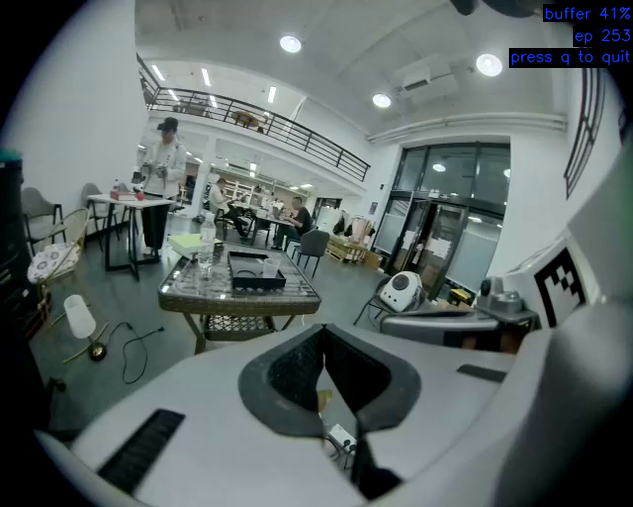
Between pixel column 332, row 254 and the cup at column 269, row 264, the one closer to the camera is the cup at column 269, row 264.
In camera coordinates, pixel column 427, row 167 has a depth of 3.62 metres.
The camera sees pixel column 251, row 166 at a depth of 4.18 metres.
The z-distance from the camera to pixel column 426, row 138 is 3.12 metres.
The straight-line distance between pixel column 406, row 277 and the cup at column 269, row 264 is 1.36 metres.
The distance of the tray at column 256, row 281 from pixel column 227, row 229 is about 3.71 metres.
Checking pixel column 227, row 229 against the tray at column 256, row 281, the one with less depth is the tray at column 256, row 281.
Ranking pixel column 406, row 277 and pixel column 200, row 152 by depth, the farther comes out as pixel column 200, row 152.
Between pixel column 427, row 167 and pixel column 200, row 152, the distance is 6.67 metres.
